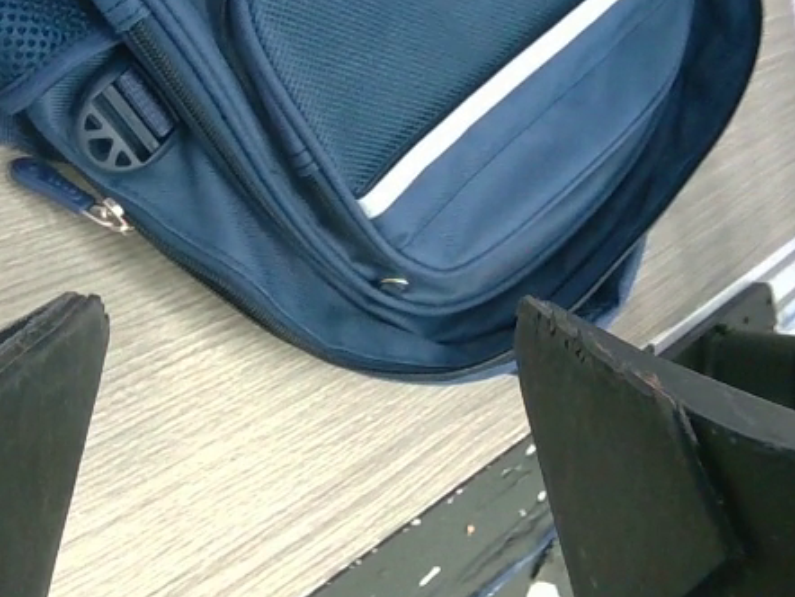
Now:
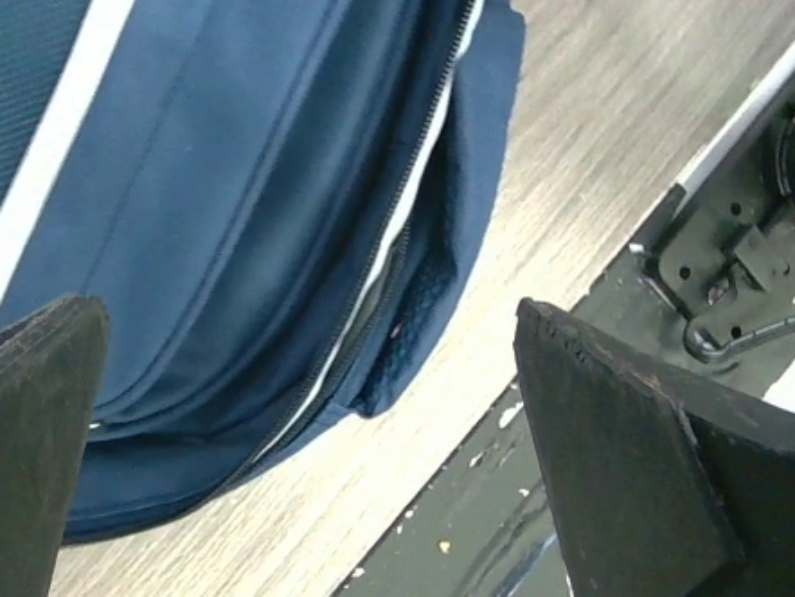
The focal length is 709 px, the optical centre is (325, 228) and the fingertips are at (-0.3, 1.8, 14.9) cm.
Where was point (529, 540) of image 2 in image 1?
[512, 554]
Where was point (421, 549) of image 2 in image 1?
[456, 524]
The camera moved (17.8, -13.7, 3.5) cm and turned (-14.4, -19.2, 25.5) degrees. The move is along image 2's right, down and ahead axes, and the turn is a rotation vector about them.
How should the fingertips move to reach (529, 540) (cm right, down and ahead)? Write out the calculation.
Same point in image 1: (512, 554)
Lens distortion: small
With the camera's turn undone = (512, 554) rotated by (14.4, 19.2, -25.5) degrees = (877, 223)
Disparity in x = 877 - 529 = 348 px
Pixels from centre = 877 - 325 = 552 px
Depth = (focal length * move right - pixels from centre * move ahead) / disparity = (709 * 17.8 - 552 * 3.5) / 348 = (12620.2 - 1932) / 348 = 10688.2 / 348 = 30.7 cm
Right of the camera = (x - centre x) * depth / focal length = (529 - 325) * 30.7 / 709 = 8.8 cm
Down from the camera = (y - centre y) * depth / focal length = (540 - 228) * 30.7 / 709 = 13.5 cm
Offset = (right, down, depth) - fingertips = (8.8, 13.5, 30.7) - (-0.3, 1.8, 14.9) = (9.1, 11.7, 15.8) cm
Would the fingertips close on that exact spot? no
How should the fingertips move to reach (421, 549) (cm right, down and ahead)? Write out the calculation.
Same point in image 1: (456, 524)
Lens distortion: small
With the camera's turn undone = (456, 524) rotated by (14.4, 19.2, -25.5) degrees = (797, 218)
Disparity in x = 797 - 421 = 376 px
Pixels from centre = 797 - 325 = 472 px
Depth = (focal length * move right - pixels from centre * move ahead) / disparity = (709 * 17.8 - 472 * 3.5) / 376 = (12620.2 - 1652) / 376 = 10968.2 / 376 = 29.2 cm
Right of the camera = (x - centre x) * depth / focal length = (421 - 325) * 29.2 / 709 = 4.0 cm
Down from the camera = (y - centre y) * depth / focal length = (549 - 228) * 29.2 / 709 = 13.2 cm
Offset = (right, down, depth) - fingertips = (4.0, 13.2, 29.2) - (-0.3, 1.8, 14.9) = (4.3, 11.4, 14.3) cm
Would the fingertips close on that exact spot? no
